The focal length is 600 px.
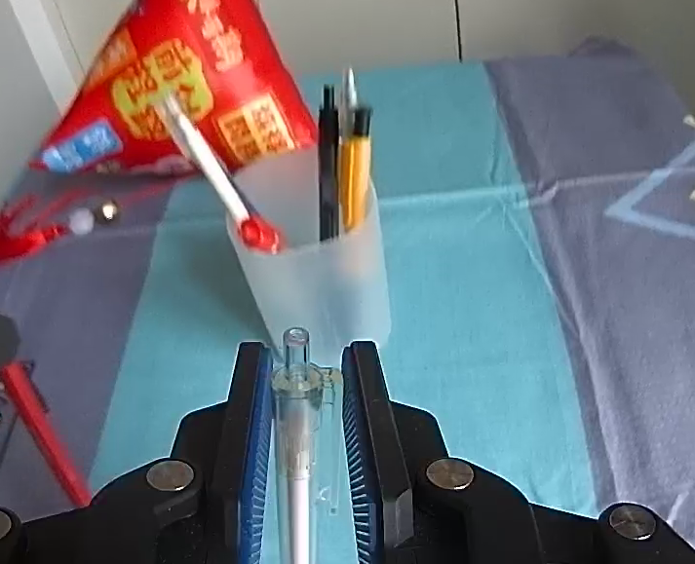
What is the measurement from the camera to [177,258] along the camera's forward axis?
38.9 centimetres

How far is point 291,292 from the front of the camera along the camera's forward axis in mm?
270

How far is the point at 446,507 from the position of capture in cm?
7.7

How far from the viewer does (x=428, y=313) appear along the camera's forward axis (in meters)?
0.334

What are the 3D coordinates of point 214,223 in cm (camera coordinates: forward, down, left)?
(40.6, -4.0, 9.1)

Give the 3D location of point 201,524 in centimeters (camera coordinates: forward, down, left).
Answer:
(8.0, 3.6, 2.0)

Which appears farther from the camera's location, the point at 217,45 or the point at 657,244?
the point at 217,45

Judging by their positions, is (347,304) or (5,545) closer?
(5,545)

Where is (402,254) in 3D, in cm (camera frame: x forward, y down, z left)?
(36.3, -1.6, -3.3)

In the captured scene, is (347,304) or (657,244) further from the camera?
(657,244)

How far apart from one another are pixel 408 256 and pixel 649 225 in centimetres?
15.6

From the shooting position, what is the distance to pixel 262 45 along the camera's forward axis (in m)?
0.386

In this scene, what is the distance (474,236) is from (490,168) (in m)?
0.065

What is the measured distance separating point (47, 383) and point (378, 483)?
315 millimetres

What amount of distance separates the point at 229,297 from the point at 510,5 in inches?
20.41

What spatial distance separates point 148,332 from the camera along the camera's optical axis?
35.1 centimetres

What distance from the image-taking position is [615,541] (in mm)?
69

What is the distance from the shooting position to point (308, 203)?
0.981 ft

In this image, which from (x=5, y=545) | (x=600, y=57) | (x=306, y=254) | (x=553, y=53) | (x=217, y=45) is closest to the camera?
(x=5, y=545)

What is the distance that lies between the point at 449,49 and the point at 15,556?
0.736m

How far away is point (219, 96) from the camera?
1.225 ft

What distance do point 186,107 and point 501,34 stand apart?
46.9 centimetres

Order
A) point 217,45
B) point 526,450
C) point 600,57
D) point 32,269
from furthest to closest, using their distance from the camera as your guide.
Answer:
point 600,57, point 32,269, point 217,45, point 526,450
